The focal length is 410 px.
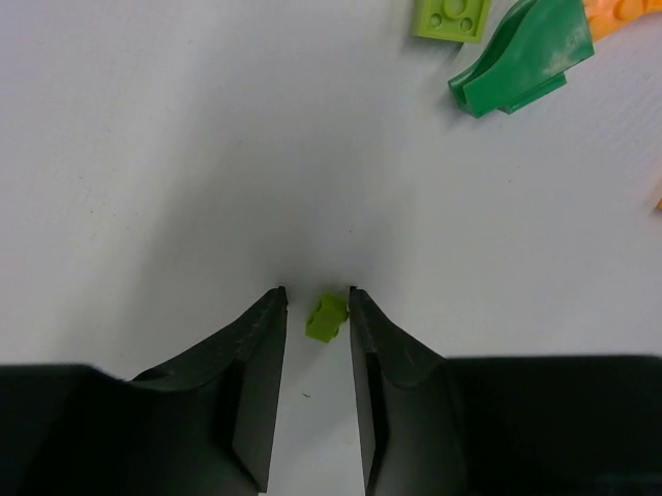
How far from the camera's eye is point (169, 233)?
0.14 meters

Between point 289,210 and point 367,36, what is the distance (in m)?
0.06

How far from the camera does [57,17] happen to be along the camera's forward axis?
0.350 feet

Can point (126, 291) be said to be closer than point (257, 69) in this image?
No

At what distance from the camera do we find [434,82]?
0.12 metres

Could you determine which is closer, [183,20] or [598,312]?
[183,20]

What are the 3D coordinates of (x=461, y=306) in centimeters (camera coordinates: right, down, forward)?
(4.8, 2.2, 15.3)

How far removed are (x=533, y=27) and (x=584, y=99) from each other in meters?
0.04

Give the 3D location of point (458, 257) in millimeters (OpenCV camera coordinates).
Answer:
(44, 3, 143)

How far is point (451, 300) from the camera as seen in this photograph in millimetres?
152

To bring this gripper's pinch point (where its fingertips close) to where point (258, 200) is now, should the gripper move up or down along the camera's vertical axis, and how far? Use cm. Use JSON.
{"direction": "up", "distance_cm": 3.4}

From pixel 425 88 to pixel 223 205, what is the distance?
72mm

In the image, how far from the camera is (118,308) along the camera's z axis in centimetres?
15.1

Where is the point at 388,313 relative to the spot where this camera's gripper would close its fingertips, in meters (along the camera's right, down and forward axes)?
(0.027, 0.006, 0.005)

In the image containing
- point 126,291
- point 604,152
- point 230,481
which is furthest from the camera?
point 126,291

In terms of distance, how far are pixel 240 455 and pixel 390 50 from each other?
0.11 metres

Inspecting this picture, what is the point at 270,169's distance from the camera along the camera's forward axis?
5.00 inches

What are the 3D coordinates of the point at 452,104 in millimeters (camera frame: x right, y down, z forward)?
(35, -42, 119)

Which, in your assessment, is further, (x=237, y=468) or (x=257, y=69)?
(x=257, y=69)

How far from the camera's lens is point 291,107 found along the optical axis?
0.12 metres

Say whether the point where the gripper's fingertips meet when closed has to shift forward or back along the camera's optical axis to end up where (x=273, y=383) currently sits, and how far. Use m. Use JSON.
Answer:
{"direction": "back", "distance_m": 0.021}

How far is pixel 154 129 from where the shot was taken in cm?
12.1

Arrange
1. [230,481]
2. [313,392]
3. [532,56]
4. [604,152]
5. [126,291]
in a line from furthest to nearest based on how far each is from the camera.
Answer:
[313,392]
[126,291]
[604,152]
[532,56]
[230,481]

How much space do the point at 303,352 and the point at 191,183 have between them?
3.09 inches

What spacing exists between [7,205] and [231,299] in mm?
78

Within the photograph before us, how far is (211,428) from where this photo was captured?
67 millimetres

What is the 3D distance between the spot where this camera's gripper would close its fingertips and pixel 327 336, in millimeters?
15
